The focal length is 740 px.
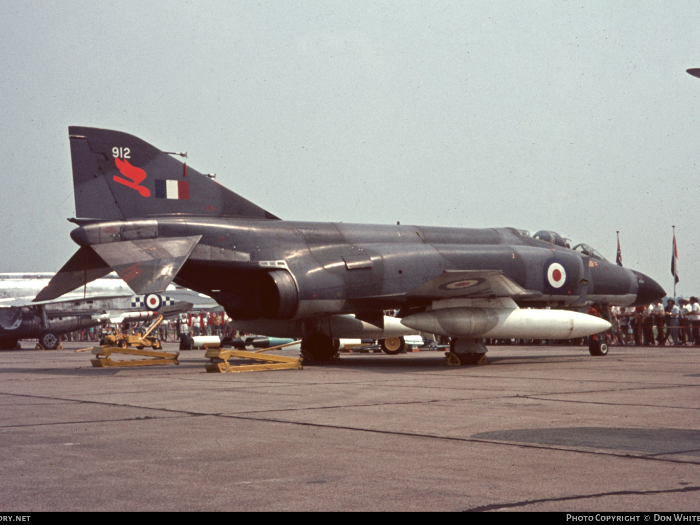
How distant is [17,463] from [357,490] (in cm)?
252

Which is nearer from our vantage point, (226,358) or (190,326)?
(226,358)

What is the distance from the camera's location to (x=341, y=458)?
17.4ft

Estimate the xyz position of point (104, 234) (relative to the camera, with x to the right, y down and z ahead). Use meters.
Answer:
(-4.62, -0.53, 13.91)

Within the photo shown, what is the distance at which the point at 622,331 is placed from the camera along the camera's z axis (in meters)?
28.7

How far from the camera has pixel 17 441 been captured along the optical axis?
616 cm

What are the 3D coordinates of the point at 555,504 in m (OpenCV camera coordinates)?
(1.08, 1.28, 3.92)

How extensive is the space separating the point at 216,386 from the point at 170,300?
1110 inches

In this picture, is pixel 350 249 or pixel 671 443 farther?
pixel 350 249

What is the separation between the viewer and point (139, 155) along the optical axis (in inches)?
607

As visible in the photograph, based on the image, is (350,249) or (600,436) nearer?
(600,436)

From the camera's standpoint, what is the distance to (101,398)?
9.64m

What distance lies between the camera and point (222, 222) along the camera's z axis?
15.6 m

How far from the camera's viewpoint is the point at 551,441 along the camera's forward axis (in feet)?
19.6

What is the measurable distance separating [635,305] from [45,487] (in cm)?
1885

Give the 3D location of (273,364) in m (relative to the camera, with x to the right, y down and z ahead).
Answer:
(-1.62, 2.15, 15.70)

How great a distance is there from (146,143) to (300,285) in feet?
14.4

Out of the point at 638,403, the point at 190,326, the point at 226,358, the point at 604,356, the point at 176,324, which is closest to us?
the point at 638,403

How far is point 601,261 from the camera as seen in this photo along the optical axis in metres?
19.9

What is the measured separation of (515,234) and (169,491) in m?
16.4

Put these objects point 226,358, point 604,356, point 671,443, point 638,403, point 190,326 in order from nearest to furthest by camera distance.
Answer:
1. point 671,443
2. point 638,403
3. point 226,358
4. point 604,356
5. point 190,326

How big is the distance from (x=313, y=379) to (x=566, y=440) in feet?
23.3

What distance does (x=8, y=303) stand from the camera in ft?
113
